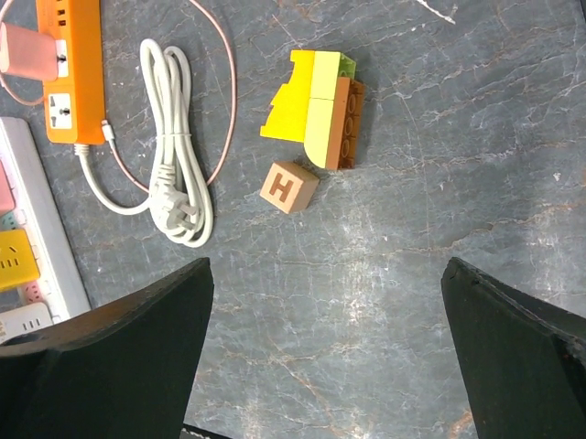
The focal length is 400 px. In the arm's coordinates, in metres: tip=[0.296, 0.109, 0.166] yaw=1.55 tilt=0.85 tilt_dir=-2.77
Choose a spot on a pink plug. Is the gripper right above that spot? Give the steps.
Pink plug: pixel (27, 58)
Going straight down, the gripper lands at: (415, 220)
Gap right in the image ≈ -0.343 m
Gap up in the image ≈ 0.138 m
Image right, in the arm's axes = (cos(yaw), sin(yaw)) = (cos(1.55), sin(1.55)) = (0.021, 1.000)
Image up, in the arm's axes = (-sin(yaw), cos(yaw)) = (-1.000, 0.021)
Move = gap right × image right + gap up × image up = -0.343 × (0.021, 1.000) + 0.138 × (-1.000, 0.021) = (-0.145, -0.340) m
Goal = tip + move = (0.296, 0.109) + (-0.145, -0.340) = (0.151, -0.231) m
Distance to move = √((-0.145)² + (-0.340)²) = 0.370 m
Lined up (within 0.02 m)? 0.370 ≥ 0.02, so no
